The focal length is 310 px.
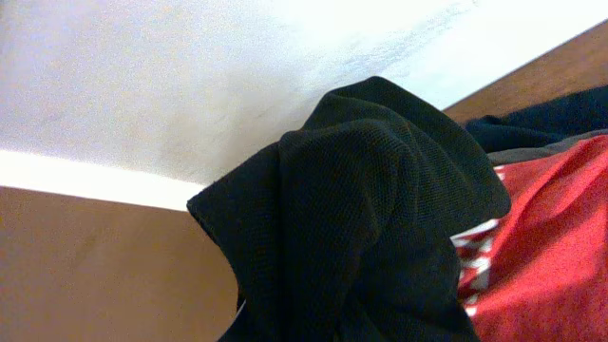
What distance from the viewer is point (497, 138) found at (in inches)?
10.57

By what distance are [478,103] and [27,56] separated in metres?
0.405

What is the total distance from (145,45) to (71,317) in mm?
265

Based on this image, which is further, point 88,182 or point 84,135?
point 88,182

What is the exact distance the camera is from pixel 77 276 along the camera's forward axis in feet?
1.017

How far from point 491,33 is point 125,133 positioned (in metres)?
0.359

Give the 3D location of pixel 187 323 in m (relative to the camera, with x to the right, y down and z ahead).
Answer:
(-0.140, 0.182, 0.367)

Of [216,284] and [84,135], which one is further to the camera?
[216,284]

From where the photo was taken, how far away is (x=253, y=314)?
64 mm

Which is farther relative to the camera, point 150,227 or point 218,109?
point 150,227

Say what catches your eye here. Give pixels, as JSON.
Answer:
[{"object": "red white-lettered garment", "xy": [546, 238]}, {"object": "large plain black soft-fabric shirt", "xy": [361, 218]}]

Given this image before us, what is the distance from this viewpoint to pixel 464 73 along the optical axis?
0.312m

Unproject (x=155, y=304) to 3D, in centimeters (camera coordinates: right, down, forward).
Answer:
(-17.1, 15.2, 34.9)

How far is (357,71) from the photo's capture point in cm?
28.7

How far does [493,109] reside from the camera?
32.2 cm

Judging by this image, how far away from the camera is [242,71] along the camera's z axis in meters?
0.265

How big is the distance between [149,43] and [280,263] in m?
0.218

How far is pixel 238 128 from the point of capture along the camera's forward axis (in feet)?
1.092
